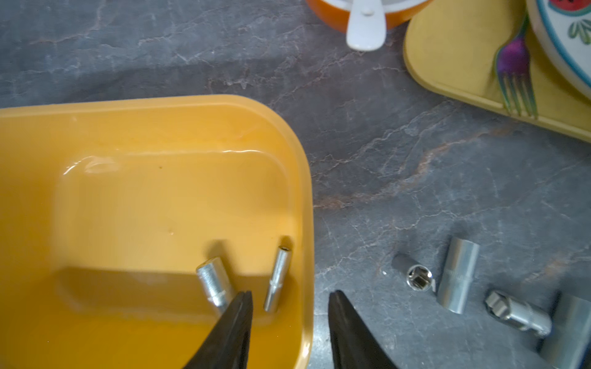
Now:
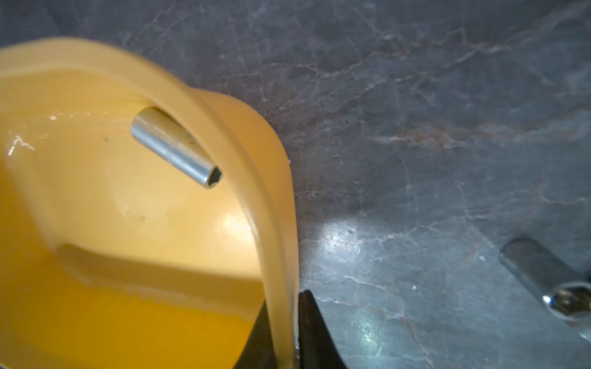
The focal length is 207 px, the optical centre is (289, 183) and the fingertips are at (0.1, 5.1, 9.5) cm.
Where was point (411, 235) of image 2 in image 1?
[340, 265]
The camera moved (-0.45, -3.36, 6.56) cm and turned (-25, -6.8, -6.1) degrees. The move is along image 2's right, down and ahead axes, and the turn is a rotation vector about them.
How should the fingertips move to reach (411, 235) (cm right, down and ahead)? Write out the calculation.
Same point in image 1: (340, 265)
Lens distortion: small
Corrected for the turn = (340, 265) rotated by (25, 6.8, 6.1) degrees = (358, 178)
Parallax in y = 178 - 235 = -57 px
Pixels from centre = 178 - 183 = -5 px
Depth = (focal length × move down - pixels from centre × move ahead) / parallax = (207 × (-3.36) - (-5) × 6.56) / (-57) = (-695.52 - (-32.8)) / (-57) = -662.72 / (-57) = 11.6 cm
Right of the camera ≈ 6.9 cm
Down from the camera ≈ 2.7 cm
Offset = (right, down, depth) - fingertips = (6.9, 2.7, 11.6) - (0.1, 5.1, 9.5) = (6.8, -2.4, 2.1) cm
Is that point where the fingertips would close? no
